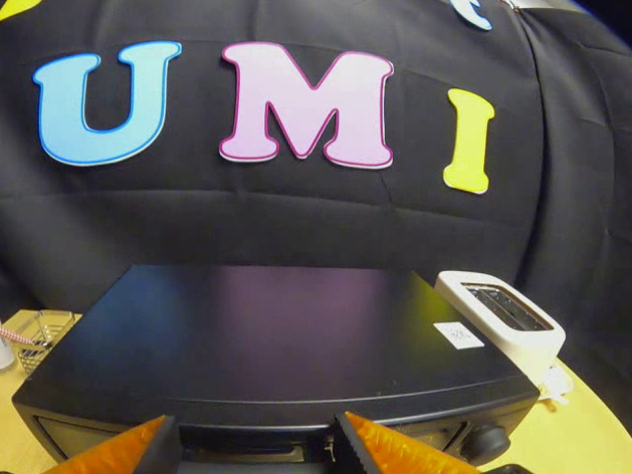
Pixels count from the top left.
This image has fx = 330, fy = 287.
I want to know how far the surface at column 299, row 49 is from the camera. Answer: 601 millimetres
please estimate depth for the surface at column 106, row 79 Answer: 506 millimetres
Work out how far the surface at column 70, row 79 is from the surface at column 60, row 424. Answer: 738 millimetres
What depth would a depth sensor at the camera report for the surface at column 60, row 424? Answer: 107 millimetres
